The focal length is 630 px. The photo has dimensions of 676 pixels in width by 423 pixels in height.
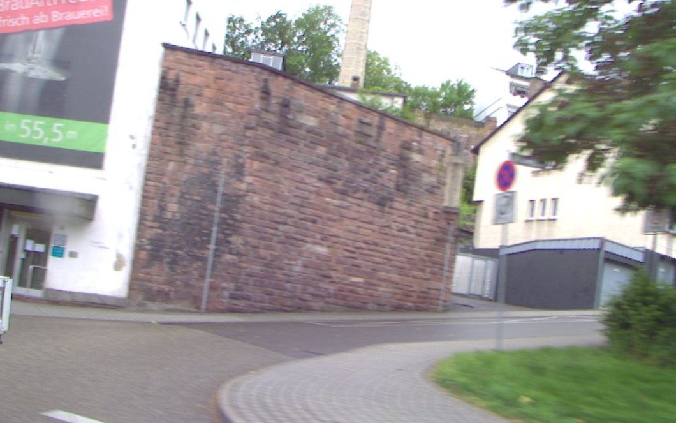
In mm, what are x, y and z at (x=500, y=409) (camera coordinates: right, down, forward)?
(2129, 2505, 8113)

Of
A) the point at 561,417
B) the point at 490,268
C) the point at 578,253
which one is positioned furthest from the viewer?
the point at 490,268

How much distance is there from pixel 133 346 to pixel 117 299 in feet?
25.3

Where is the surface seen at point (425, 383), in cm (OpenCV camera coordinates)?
(128, 243, 906)

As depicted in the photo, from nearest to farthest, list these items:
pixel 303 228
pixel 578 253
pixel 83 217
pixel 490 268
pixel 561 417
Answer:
pixel 561 417, pixel 83 217, pixel 303 228, pixel 578 253, pixel 490 268

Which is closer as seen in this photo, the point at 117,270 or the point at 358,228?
the point at 117,270

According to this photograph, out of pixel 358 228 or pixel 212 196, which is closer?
pixel 212 196

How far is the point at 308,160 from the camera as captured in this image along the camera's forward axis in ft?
64.4

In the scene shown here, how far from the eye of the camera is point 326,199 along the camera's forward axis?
19963mm

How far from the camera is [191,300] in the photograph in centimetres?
1774

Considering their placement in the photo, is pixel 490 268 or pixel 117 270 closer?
pixel 117 270

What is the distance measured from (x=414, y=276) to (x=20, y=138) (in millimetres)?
13276

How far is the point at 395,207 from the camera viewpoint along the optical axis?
2156 centimetres

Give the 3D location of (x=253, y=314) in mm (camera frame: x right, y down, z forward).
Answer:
(-2496, 2921, 18285)

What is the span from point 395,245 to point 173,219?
25.1 feet

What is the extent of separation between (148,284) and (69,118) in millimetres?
5347

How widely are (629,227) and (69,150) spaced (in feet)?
84.7

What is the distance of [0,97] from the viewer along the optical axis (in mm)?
18813

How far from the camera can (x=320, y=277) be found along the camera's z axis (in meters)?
19.8

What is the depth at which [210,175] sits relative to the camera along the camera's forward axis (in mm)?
18259

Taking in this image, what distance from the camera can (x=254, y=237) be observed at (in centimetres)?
1853

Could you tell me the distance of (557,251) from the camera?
3045 centimetres

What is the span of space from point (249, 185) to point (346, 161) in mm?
3565
